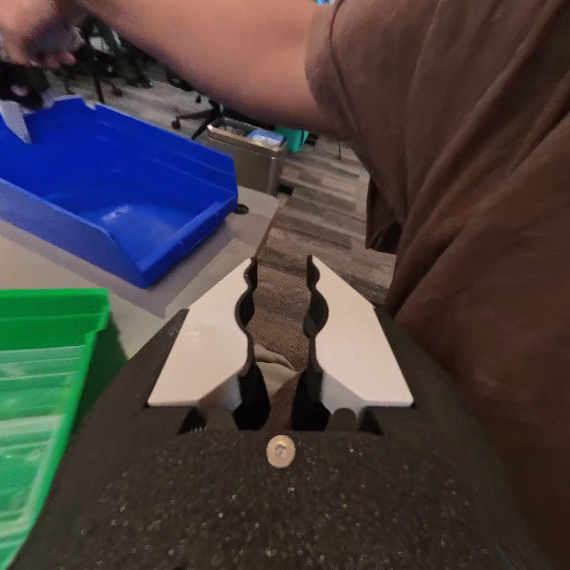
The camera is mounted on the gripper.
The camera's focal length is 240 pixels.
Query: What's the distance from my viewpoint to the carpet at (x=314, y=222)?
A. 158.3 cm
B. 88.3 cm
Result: A
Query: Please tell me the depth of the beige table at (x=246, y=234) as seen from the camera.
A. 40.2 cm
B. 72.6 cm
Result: A
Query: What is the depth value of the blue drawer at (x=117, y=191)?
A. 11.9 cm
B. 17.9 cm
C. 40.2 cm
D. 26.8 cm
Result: C
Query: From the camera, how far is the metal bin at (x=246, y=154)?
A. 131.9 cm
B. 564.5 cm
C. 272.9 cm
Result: A
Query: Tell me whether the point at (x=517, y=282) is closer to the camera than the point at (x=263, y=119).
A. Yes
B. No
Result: A
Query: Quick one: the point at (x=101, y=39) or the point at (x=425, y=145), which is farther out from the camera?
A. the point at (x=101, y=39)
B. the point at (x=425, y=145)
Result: A
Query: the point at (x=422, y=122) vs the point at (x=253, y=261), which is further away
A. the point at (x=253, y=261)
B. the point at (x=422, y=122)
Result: B
